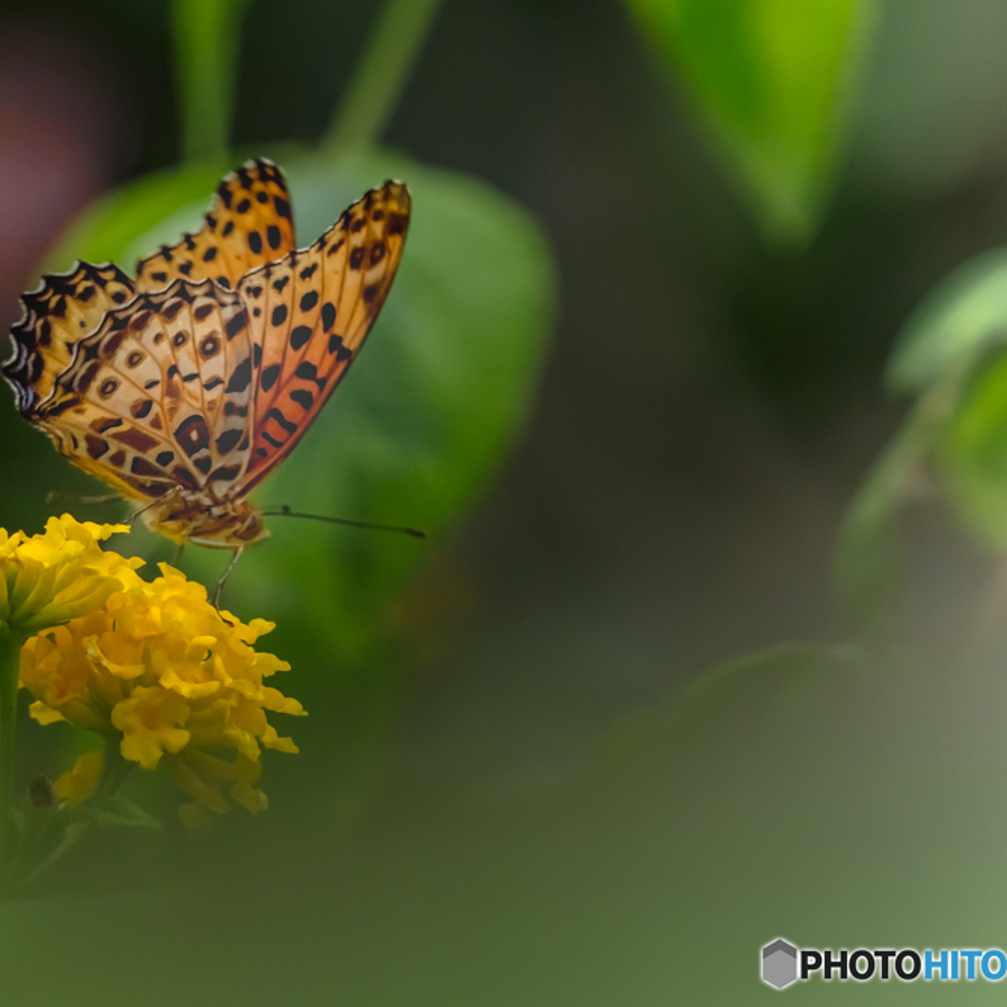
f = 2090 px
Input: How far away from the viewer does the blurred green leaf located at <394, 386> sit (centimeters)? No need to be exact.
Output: The depth is 21cm.
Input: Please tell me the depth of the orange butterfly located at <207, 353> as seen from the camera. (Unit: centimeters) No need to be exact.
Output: The camera is 20cm from the orange butterfly located at <207, 353>.
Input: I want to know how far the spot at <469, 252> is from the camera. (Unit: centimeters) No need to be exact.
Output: Roughly 22cm.
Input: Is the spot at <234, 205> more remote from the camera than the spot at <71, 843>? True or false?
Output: True.
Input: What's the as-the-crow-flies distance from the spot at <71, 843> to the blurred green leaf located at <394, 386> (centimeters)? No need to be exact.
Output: I get 8cm.
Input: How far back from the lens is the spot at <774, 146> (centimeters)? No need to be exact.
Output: I'd say 21cm.
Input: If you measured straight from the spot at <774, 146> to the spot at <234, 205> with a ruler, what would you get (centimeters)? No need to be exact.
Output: Somewhere around 5cm.
